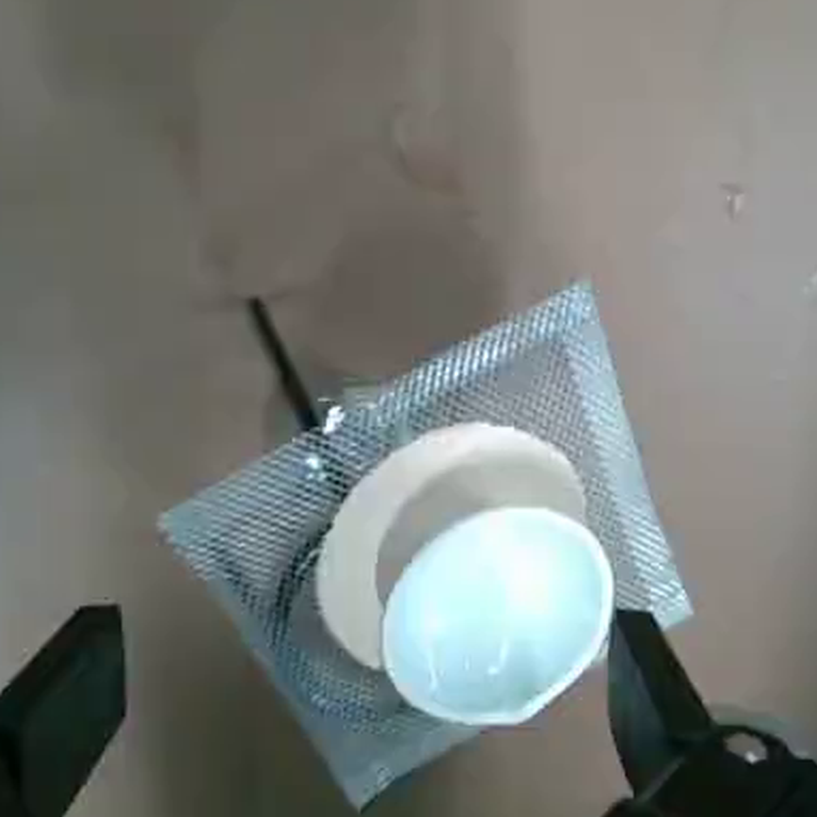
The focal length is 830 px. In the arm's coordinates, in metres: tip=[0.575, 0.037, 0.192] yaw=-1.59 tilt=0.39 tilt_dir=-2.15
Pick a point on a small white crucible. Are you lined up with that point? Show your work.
Small white crucible: pixel (493, 606)
Going straight down, the gripper lands at: (302, 471)
Error right in the picture ≈ 0.044 m
Error up in the picture ≈ -0.035 m
Picture right, in the arm's axes = (cos(yaw), sin(yaw)) = (cos(-1.59), sin(-1.59)) = (-0.019, -1.000)
Picture up, in the arm's axes = (-sin(yaw), cos(yaw)) = (1.000, -0.019)
Move = error right * picture right + error up * picture up = 0.044 * (-0.019, -1.000) + (-0.035) * (1.000, -0.019) = (-0.036, -0.043) m
Target = tip + move = (0.575, 0.037) + (-0.036, -0.043) = (0.539, -0.006) m
Distance to move = sqrt((-0.036)^2 + (-0.043)^2) = 0.056 m
Lined up (within 0.02 m)? 0.056 >= 0.02, so no
